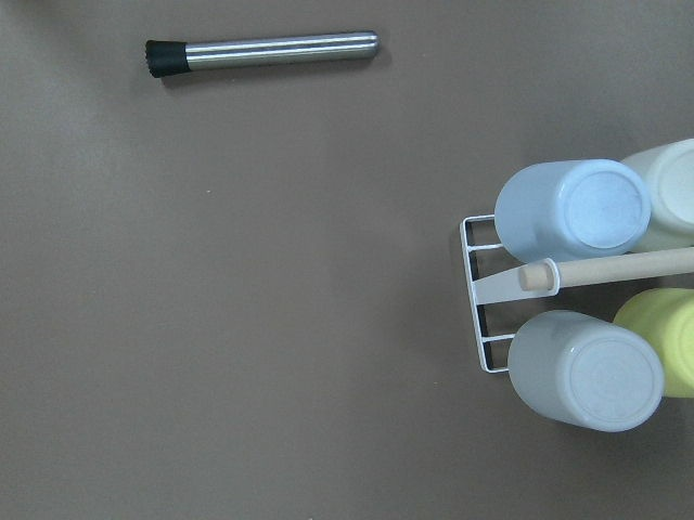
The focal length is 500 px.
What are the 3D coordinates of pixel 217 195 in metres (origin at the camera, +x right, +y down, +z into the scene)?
(-0.116, -0.060, 0.450)

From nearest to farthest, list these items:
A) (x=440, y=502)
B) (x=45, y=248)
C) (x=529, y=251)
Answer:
(x=529, y=251) → (x=440, y=502) → (x=45, y=248)

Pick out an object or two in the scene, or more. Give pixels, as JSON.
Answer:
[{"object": "white wire rack", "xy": [504, 284]}]

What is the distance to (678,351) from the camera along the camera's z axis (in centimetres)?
28.1

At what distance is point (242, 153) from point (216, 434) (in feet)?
0.806

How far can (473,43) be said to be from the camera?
46.7 centimetres

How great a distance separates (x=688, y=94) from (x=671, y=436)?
0.304 metres

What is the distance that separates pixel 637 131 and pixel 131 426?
512mm

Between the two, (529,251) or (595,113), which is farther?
(595,113)

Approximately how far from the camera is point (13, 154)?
0.456 metres

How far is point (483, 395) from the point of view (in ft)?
1.392

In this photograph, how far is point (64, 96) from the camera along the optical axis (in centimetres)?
46.4

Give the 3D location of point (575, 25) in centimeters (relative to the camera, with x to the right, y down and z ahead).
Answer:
(21.2, -22.2, 46.9)

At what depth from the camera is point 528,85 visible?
461mm

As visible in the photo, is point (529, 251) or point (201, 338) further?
point (201, 338)

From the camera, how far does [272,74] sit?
1.525 ft

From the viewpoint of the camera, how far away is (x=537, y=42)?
467mm

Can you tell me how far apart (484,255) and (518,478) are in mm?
188
